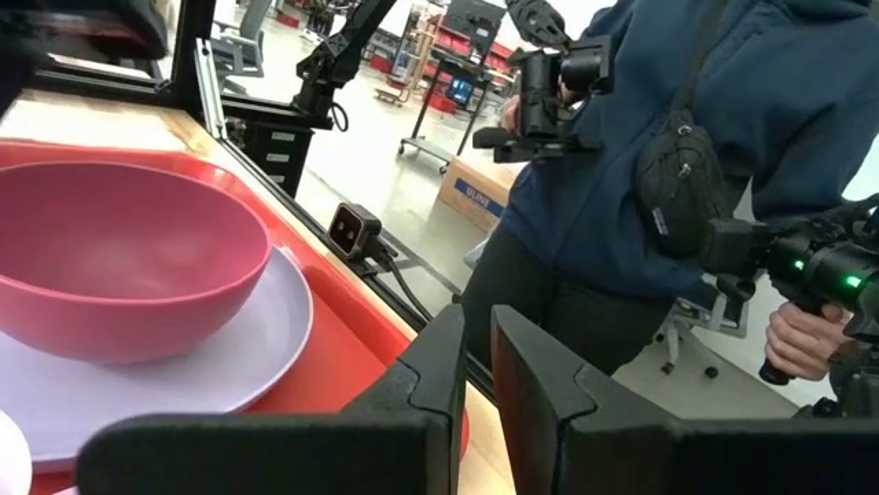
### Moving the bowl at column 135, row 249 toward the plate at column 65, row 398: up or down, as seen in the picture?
down

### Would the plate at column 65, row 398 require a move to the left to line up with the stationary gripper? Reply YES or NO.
NO

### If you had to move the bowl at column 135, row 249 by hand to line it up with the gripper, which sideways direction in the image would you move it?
right

